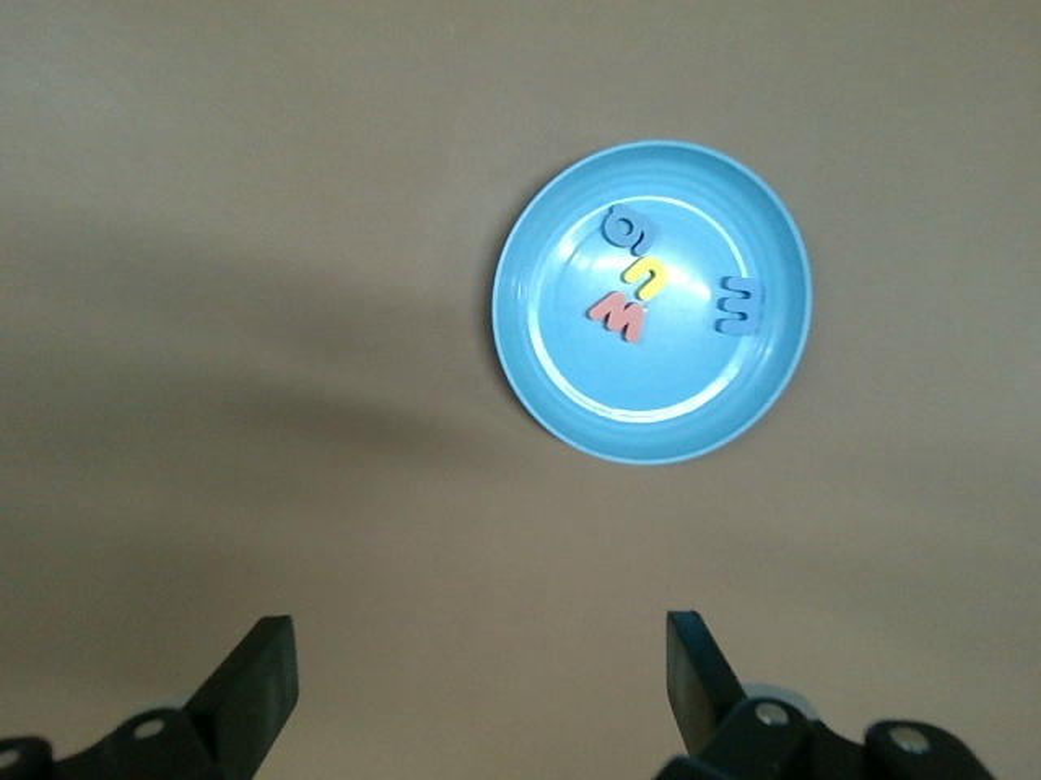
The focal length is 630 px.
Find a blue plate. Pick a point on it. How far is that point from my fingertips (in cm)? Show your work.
Where the fingertips would meet: pixel (482, 621), depth ≈ 16.4 cm
Blue plate: pixel (653, 293), depth ≈ 40.3 cm
Forward = object depth − fingertip depth = 40.3 − 16.4 = 23.9 cm
Right of the fingertips ≈ 9.3 cm
Down from the fingertips ≈ -12.3 cm
Total distance = √(forward² + right² + down²) = √(23.9² + 9.3² + (-12.3)²) = 28.4 cm
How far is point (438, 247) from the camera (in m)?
0.40
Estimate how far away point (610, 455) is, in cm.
40.4
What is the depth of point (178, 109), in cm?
37.5
